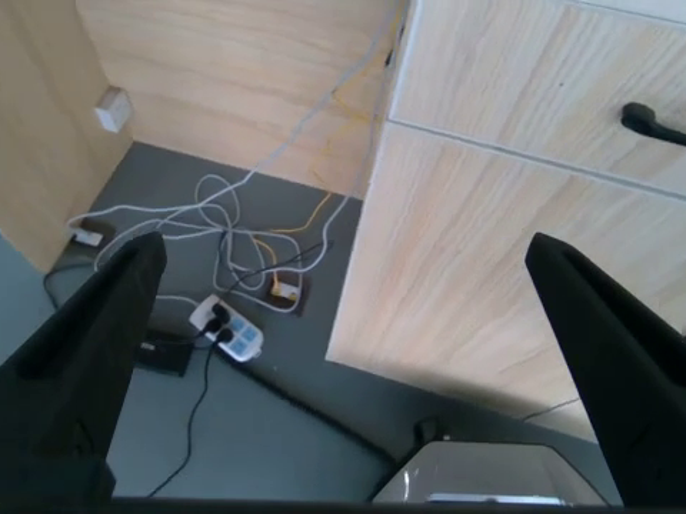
### How do the wooden drawers seen at column 545, row 86 and the surface at column 538, row 343 compare, which is closer to the camera?
The wooden drawers seen at column 545, row 86.

### Is the surface at column 482, row 100 out past 20 inches from the camera? Reply YES or NO.
NO.

### What's the depth of the surface at column 102, row 144 in this frame?
44.0 inches.

### Which is further into the scene, the surface at column 217, row 170 or the surface at column 92, row 97?
The surface at column 217, row 170.

